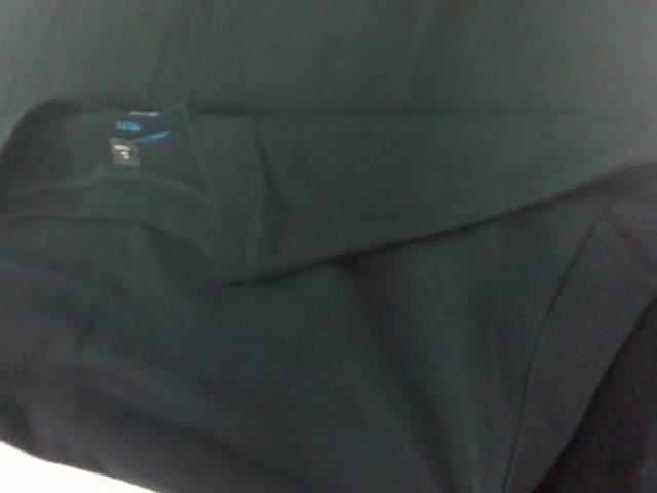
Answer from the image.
The point at (400,251) is it farther from camera than the point at (634,262)?
[A] No
[B] Yes
Answer:
B
Range to the point at (614,192)?
[A] 20.2 in
[B] 92.6 in
[C] 9.5 in
[D] 43.3 in
Answer:
C
Compared with the point at (316,20), is the point at (615,169) farther from the camera?
[A] No
[B] Yes
Answer:
A
What's the camera's distance to the point at (22,58)?
[A] 10.9 in
[B] 17.0 in
Answer:
B
Estimate how far from the lens the point at (638,130) is.
[A] 2.4 in
[B] 4.7 in
[C] 18.7 in
[D] 9.4 in
Answer:
D
What distance is there between the point at (316,20) and the point at (638,130)?
[A] 4.3 in
[B] 2.8 in
[C] 6.6 in
[D] 10.1 in
Answer:
C
